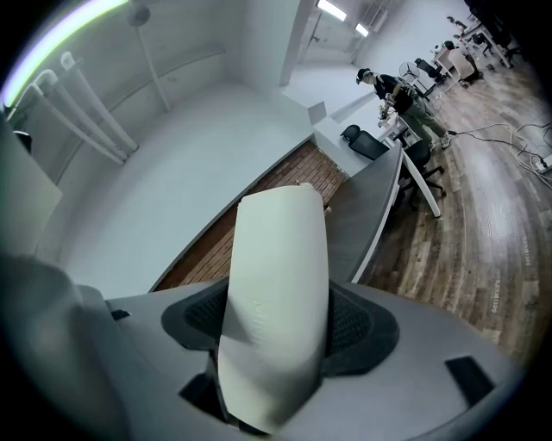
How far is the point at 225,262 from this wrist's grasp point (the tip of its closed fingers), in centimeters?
107.1

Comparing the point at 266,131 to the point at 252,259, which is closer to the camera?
the point at 252,259

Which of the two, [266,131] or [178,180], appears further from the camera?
[266,131]

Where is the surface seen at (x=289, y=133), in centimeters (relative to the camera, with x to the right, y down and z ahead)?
(13.3, -91.6, 129.8)

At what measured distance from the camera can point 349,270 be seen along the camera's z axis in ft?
1.22

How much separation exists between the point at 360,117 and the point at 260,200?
314.9cm

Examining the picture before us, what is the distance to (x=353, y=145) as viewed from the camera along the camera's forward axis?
1211mm

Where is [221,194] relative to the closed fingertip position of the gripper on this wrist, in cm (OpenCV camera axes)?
(-45.5, -23.8, 91.0)

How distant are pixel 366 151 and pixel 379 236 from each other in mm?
1252

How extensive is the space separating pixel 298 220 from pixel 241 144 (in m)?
1.35

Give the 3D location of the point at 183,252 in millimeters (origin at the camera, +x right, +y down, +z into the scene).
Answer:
(-746, 288, 884)

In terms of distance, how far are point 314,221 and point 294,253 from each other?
0.03m

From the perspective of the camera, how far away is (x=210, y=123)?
1159mm

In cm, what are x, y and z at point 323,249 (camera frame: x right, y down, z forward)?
(3.0, 2.1, 8.1)

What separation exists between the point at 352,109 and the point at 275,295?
318.6 cm

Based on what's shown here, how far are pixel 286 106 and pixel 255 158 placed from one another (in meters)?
0.86

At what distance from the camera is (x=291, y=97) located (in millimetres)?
1191

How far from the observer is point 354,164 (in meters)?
1.34

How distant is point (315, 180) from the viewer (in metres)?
1.37

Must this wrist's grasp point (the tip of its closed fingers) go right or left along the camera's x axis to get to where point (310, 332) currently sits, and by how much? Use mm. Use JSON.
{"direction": "right", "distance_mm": 25}

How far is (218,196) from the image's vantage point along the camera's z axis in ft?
3.31

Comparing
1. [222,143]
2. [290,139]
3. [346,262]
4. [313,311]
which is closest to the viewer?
[313,311]

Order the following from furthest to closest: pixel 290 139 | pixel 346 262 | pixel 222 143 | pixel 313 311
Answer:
1. pixel 290 139
2. pixel 222 143
3. pixel 346 262
4. pixel 313 311

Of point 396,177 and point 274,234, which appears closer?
point 274,234

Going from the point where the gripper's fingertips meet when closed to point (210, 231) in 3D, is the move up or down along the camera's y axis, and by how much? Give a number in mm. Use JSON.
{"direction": "down", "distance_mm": 75}

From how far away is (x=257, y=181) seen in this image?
1.15 meters

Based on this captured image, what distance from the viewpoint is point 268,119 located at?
130.3cm
